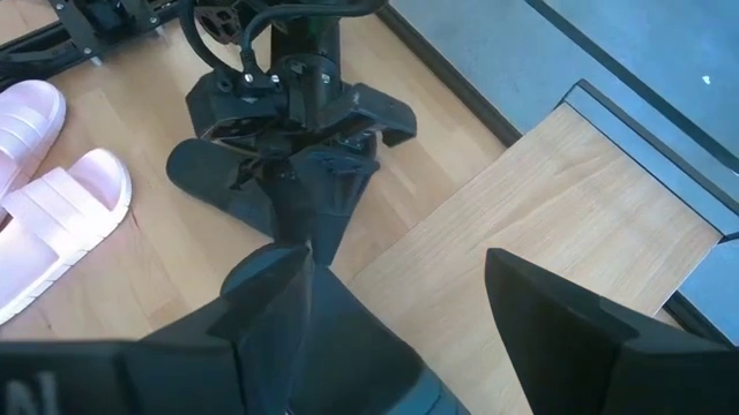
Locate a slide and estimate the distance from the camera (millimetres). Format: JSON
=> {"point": [341, 323], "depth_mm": 280}
